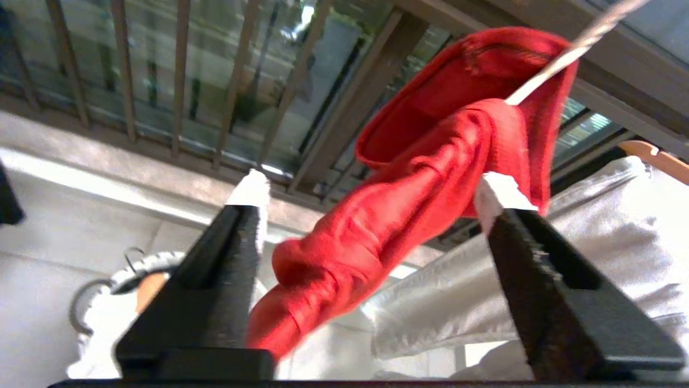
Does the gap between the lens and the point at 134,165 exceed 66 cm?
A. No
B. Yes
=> B
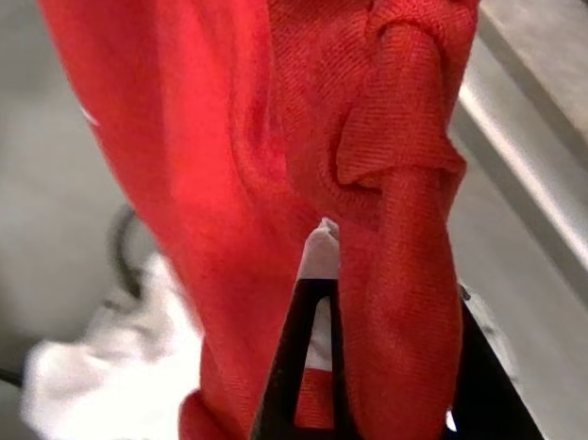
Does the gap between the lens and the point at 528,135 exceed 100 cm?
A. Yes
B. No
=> B
